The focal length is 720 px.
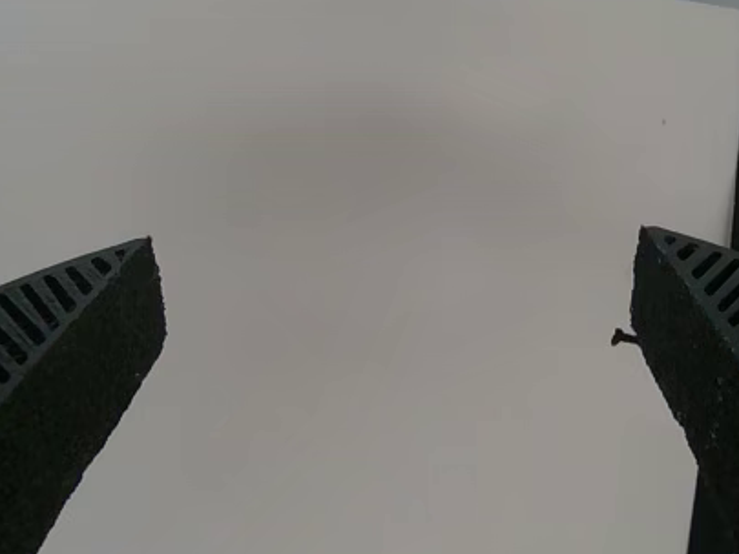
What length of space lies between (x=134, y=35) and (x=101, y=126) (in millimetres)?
56

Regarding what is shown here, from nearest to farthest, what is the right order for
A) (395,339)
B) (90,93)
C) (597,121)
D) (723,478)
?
(723,478) → (395,339) → (597,121) → (90,93)

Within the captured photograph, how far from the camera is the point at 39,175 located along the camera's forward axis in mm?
352

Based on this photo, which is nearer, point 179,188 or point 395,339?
point 395,339

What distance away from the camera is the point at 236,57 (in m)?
0.36

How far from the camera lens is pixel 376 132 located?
1.108 ft

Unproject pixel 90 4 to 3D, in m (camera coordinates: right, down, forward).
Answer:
(-0.147, -0.144, 0.389)

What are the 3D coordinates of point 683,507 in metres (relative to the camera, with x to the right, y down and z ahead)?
(0.117, 0.087, 0.259)

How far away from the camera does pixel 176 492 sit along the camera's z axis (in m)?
0.29

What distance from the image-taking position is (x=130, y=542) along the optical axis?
28.3 cm

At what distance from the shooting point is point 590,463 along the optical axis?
0.886 feet

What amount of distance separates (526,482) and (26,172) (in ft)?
0.88

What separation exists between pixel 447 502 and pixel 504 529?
0.02 metres

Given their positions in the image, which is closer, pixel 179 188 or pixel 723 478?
pixel 723 478

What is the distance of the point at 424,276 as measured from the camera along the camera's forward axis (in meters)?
0.31

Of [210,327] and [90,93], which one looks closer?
[210,327]

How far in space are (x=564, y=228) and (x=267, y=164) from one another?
139mm

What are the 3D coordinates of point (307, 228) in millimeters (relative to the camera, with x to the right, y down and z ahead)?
(-27, -22, 323)

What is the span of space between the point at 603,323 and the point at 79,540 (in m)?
0.22

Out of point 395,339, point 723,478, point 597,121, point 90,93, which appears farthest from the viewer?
point 90,93

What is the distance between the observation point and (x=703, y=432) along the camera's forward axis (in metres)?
0.09

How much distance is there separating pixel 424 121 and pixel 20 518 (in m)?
0.28

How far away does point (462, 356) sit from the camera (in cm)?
29.2
